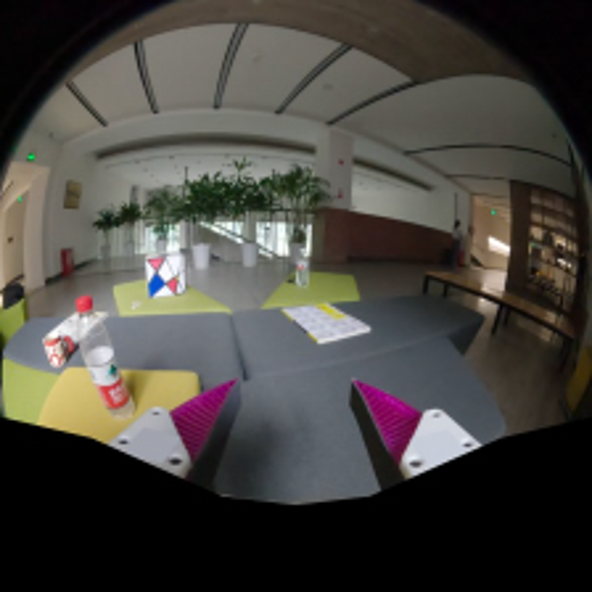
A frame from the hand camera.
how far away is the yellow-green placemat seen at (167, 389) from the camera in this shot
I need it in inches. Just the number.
15.9
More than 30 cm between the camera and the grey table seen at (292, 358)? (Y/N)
Y
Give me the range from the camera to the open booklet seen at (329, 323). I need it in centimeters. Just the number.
87.4
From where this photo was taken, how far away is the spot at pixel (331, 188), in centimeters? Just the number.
441.6
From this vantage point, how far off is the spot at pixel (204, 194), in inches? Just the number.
131.6
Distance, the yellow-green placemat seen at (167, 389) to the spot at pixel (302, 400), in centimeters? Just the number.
29.6
